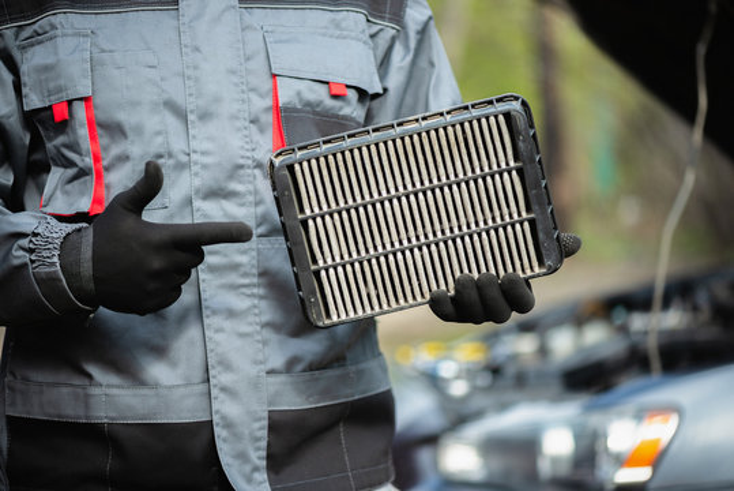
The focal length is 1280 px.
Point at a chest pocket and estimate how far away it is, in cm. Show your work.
Location: (93, 119)
Edge pixels: (68, 30), (112, 197)
Apparent span = √((112 − 68)² + (197 − 30)²) = 173 px
True span ≈ 18.3 cm
Depth = focal length × true span ÷ apparent span = 1280 × 18.3 ÷ 173 = 135.4 cm
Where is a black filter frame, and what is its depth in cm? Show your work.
Location: (395, 132)
Edge pixels: (283, 228), (539, 160)
Apparent span = √((539 − 283)² + (228 − 160)²) = 265 px
True span ≈ 27.3 cm
Depth = focal length × true span ÷ apparent span = 1280 × 27.3 ÷ 265 = 131.9 cm
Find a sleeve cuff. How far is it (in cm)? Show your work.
Location: (52, 265)
Edge pixels: (49, 217), (67, 313)
Apparent span = √((67 − 49)² + (313 − 217)²) = 98 px
True span ≈ 9.8 cm
Depth = focal length × true span ÷ apparent span = 1280 × 9.8 ÷ 98 = 128.0 cm
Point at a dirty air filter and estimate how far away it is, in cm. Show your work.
Location: (414, 209)
Edge pixels: (289, 242), (542, 173)
Apparent span = √((542 − 289)² + (242 − 173)²) = 262 px
True span ≈ 27.1 cm
Depth = focal length × true span ÷ apparent span = 1280 × 27.1 ÷ 262 = 132.4 cm
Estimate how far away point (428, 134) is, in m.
1.320
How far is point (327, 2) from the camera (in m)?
1.445
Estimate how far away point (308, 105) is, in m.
1.416
